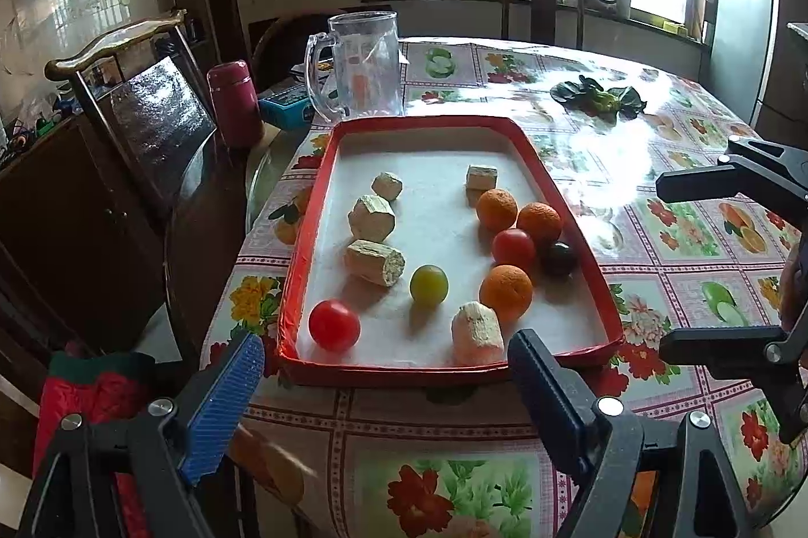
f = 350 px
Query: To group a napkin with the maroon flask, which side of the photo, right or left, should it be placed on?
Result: left
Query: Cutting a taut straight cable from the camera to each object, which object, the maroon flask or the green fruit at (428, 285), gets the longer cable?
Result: the maroon flask
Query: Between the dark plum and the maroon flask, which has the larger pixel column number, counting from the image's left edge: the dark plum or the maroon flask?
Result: the dark plum
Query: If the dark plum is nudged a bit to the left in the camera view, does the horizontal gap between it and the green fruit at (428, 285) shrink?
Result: yes
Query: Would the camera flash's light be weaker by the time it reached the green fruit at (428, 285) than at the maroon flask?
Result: no
